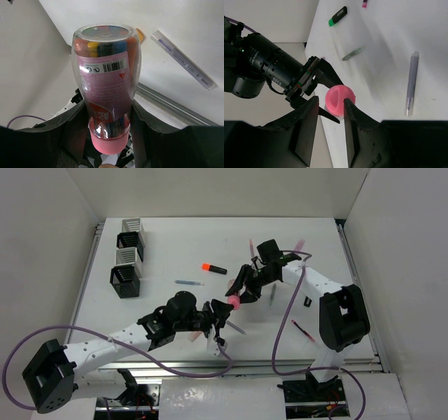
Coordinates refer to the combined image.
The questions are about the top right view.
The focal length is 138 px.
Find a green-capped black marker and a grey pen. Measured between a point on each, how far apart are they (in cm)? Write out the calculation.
Green-capped black marker: at (337, 16), depth ≈ 44.8 cm
Grey pen: at (411, 84), depth ≈ 25.1 cm
Gap across the image ≈ 25.8 cm
Depth gap = 44.8 - 25.1 = 19.7 cm
Straight-line distance = √(gap across the image² + depth gap²) = √(25.8² + 19.7²) = 32.5 cm
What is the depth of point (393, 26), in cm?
27.9
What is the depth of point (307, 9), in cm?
68.7
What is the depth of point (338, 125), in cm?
56.2
